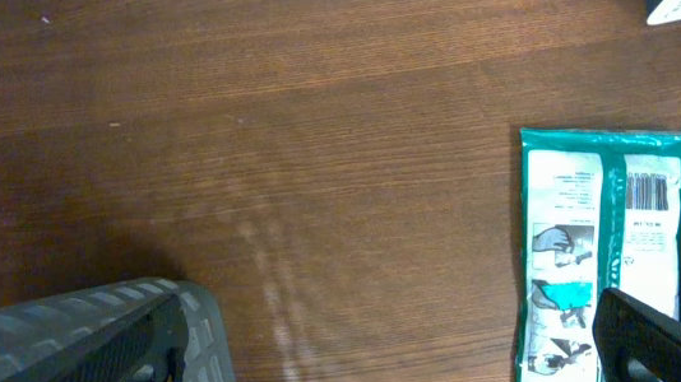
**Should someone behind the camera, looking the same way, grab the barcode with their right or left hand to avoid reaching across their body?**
right

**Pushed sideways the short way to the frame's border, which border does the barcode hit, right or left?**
right

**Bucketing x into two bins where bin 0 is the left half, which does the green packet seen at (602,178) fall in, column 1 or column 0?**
column 1

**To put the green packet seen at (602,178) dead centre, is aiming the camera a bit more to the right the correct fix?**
yes

